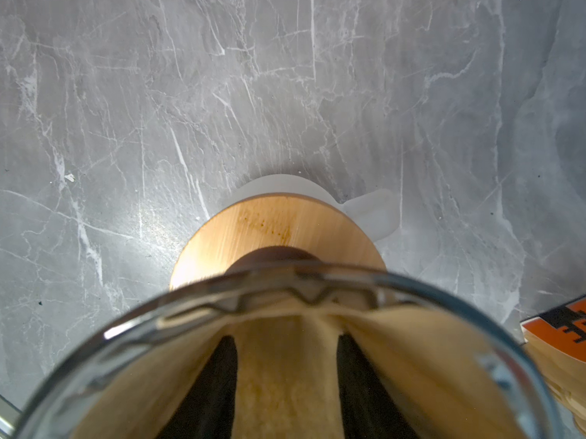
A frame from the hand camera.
Query: How far is the translucent white jug seen at x=374, y=209 from where the picture was taken?
a) 39.0 cm b) 74.3 cm c) 141.6 cm d) 20.4 cm
Result: d
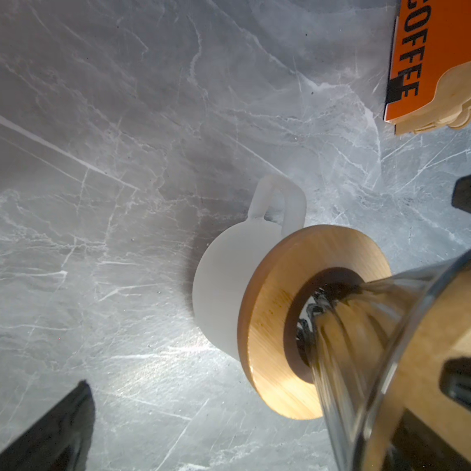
Query: How far is the orange strip seen at x=463, y=56 from where the picture was taken?
a) 14.6 cm b) 48.0 cm c) 32.3 cm d) 21.7 cm
Result: d
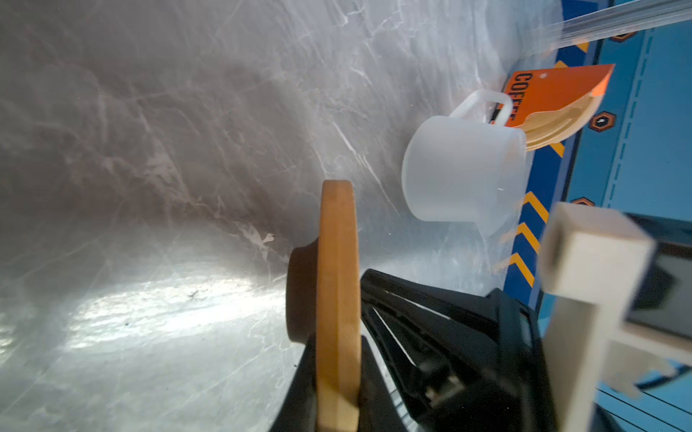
Query: How far is the translucent white jug seen at x=461, y=176 from where the picture was taken?
a) 20.5 cm b) 11.3 cm
Result: a
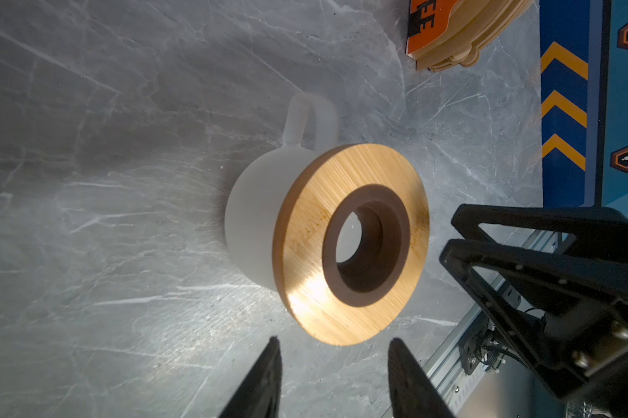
Query: How far is the orange printed strip seen at x=455, y=0 from where the picture was taken?
a) 22.6 cm b) 45.6 cm c) 11.2 cm
Result: a
